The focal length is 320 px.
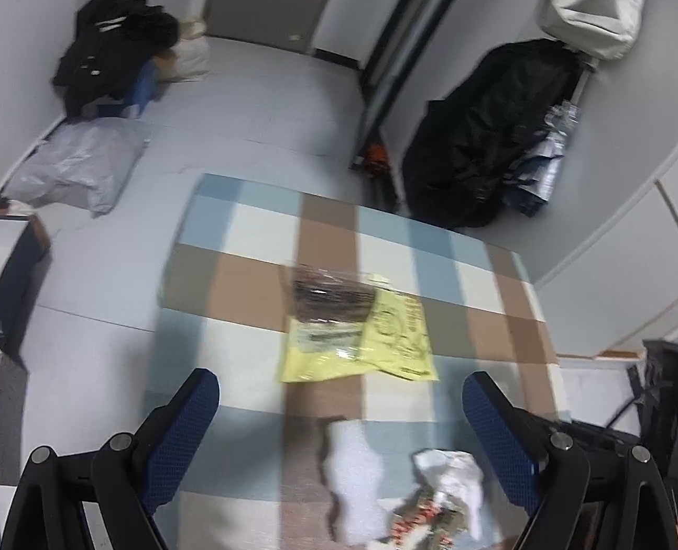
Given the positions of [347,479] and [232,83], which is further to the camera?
[232,83]

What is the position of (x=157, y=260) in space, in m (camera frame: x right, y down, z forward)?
(-0.422, -0.036, 0.668)

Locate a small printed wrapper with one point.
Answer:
[423, 524]

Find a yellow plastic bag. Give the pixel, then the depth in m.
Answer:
[392, 346], 0.247 m

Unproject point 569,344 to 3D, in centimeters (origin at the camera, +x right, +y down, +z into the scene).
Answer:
(69.6, 20.2, 77.5)

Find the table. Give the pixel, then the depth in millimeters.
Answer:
(444, 267), 347 millimeters

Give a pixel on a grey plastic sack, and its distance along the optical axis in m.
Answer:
[77,168], 0.578 m

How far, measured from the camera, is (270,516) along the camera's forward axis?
157mm

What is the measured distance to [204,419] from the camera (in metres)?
0.09

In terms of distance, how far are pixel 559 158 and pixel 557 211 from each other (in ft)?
0.30

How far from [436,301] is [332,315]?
119 millimetres

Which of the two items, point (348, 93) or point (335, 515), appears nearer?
point (335, 515)

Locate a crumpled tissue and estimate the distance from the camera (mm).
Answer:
(449, 471), 191 mm

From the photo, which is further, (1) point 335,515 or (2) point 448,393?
(2) point 448,393

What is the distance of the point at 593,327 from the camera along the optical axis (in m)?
0.69

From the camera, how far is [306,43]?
1.85m

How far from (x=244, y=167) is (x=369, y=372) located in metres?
0.90

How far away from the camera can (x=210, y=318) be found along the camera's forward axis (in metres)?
0.22

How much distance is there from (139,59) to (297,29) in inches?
60.47

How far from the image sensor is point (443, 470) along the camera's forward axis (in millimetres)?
194

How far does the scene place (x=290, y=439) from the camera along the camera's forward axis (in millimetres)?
192

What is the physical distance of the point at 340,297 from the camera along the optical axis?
266 millimetres
